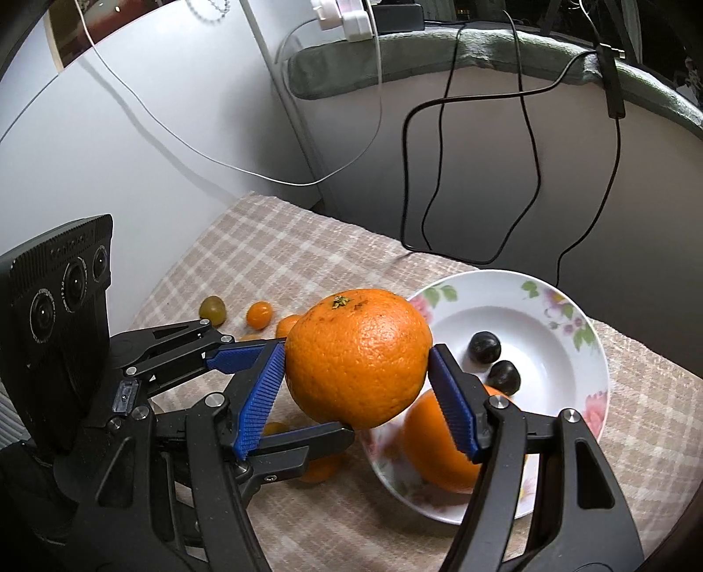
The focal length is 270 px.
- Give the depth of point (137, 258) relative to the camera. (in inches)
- Roughly 12.6 in
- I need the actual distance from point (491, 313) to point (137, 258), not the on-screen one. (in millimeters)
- Roughly 462 mm
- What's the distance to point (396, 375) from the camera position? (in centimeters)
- Roughly 10.0 cm
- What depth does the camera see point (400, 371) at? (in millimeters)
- Roughly 101 mm
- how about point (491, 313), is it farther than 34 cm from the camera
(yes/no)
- No
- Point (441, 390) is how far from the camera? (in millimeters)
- Roughly 94 mm
